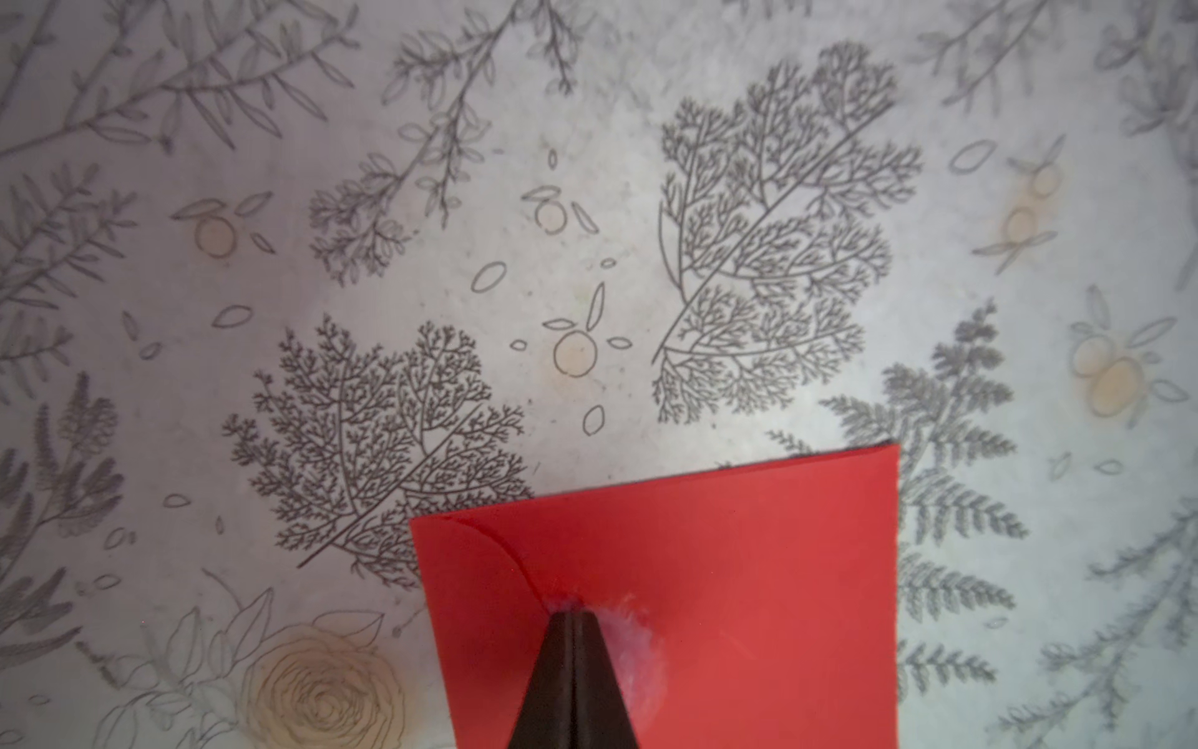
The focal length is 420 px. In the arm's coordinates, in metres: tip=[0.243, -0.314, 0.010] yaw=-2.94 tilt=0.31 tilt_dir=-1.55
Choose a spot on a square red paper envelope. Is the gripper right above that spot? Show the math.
Square red paper envelope: pixel (746, 563)
Spot straight below the gripper: (584, 625)
Offset right in the picture: about 0.037 m
Offset up in the picture: about 0.014 m
Picture right, in the arm's axes = (cos(yaw), sin(yaw)) = (cos(-2.94), sin(-2.94)) = (-0.980, -0.200)
Picture up, in the arm's axes = (-sin(yaw), cos(yaw)) = (0.200, -0.980)
Move = offset right * picture right + offset up * picture up = 0.037 * (-0.980, -0.200) + 0.014 * (0.200, -0.980) = (-0.033, -0.021) m
Goal = tip + move = (0.243, -0.314) + (-0.033, -0.021) = (0.210, -0.335) m
Distance to move = sqrt((-0.033)^2 + (-0.021)^2) = 0.039 m
Lined up (within 0.02 m)? 0.039 >= 0.02, so no
